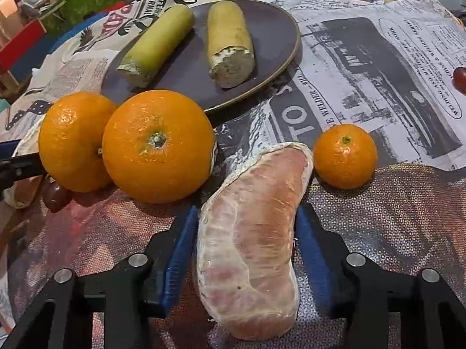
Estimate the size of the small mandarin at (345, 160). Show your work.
Actual size ≈ 3.3 cm
Edge pixels: (345, 123), (345, 190)
Size in pixels = 190 - 123 = 67 px
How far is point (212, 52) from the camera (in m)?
0.181
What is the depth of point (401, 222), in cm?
11.0
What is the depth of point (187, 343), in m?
0.088
